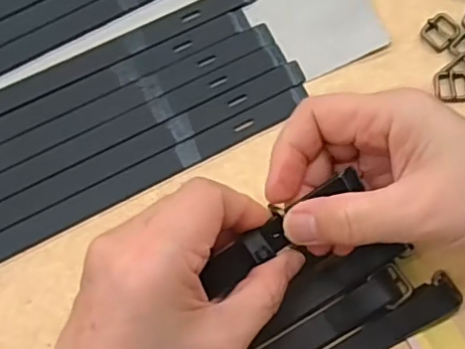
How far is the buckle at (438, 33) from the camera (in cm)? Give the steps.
Edge pixels: (452, 18), (428, 45)
Physical span ≈ 2.3 cm
Span in the image = √((452 - 428)² + (45 - 18)²) = 36 px
Focal length ≈ 590 px
Depth = focal length × physical span / span in the image = 590 × 2.3 / 36 = 37.7 cm
